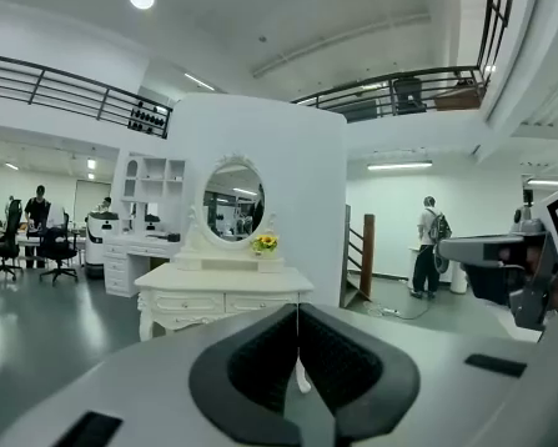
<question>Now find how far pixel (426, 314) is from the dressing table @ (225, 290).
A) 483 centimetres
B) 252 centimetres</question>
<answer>B)</answer>
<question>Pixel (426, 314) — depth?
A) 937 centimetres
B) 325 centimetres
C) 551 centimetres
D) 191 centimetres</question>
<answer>D)</answer>
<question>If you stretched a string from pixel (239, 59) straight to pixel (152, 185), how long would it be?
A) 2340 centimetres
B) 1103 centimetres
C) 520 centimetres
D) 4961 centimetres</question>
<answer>C)</answer>
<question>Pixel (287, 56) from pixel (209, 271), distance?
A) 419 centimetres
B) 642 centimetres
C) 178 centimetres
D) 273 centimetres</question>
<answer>B)</answer>
